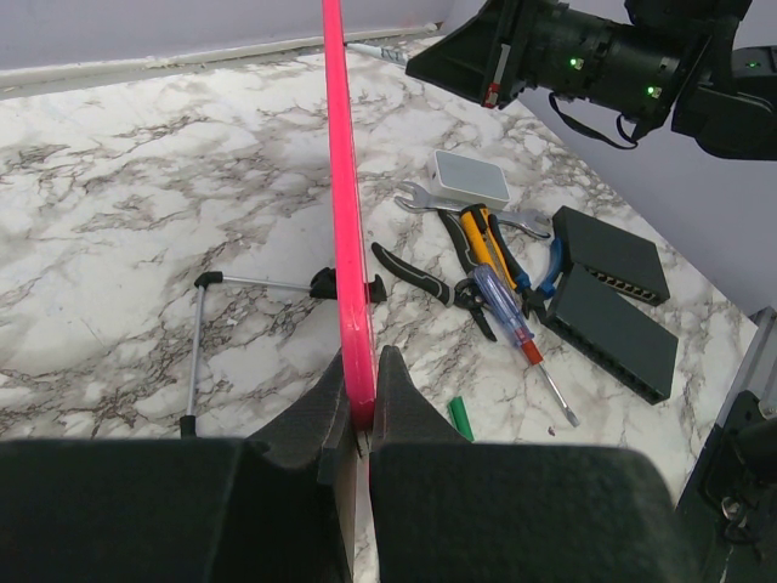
Give me the longest visible dimension of the small white box. In centimetres, please. Roughly is fine. 11
dist the wrench at pixel x=532, y=221 to the small white box at pixel x=463, y=179 (centimetres)? Roughly is fine. 11
